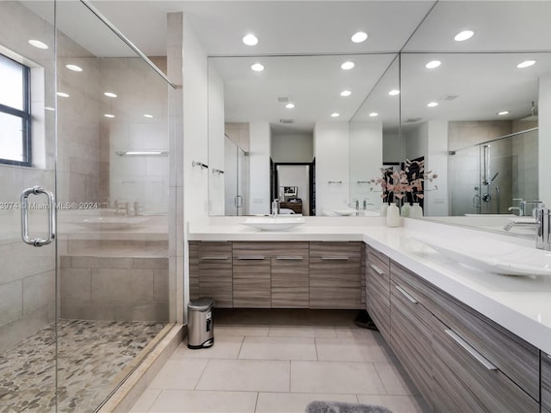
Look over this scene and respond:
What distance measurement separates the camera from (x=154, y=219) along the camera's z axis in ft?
7.39

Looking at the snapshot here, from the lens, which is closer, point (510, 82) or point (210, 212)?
point (510, 82)

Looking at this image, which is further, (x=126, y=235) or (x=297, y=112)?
(x=297, y=112)

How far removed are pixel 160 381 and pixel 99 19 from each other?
2326 millimetres

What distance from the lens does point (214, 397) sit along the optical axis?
58.4 inches

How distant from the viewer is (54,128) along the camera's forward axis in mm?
1784

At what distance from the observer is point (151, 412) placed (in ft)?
4.56

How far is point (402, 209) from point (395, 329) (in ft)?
4.46

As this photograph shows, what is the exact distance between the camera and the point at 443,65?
182 cm

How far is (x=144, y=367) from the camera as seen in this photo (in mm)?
1600

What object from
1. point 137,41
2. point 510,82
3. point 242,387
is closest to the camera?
point 510,82

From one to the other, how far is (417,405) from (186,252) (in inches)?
72.7

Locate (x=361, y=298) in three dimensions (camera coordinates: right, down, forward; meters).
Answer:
(0.71, 0.76, 2.11)

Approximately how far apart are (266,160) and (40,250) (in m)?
1.88

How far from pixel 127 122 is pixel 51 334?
1.66 metres

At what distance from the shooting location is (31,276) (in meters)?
1.66

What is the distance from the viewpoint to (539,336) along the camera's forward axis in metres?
0.56

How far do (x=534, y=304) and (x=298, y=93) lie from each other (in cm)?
256

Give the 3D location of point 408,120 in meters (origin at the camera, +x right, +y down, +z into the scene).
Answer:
(1.21, -0.78, 2.30)

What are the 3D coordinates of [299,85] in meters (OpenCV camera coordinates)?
(0.25, -1.26, 2.69)

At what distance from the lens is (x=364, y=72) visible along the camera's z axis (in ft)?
8.61

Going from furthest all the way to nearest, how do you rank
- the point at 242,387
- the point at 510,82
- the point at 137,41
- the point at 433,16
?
the point at 137,41, the point at 433,16, the point at 242,387, the point at 510,82

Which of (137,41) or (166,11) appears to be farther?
(137,41)
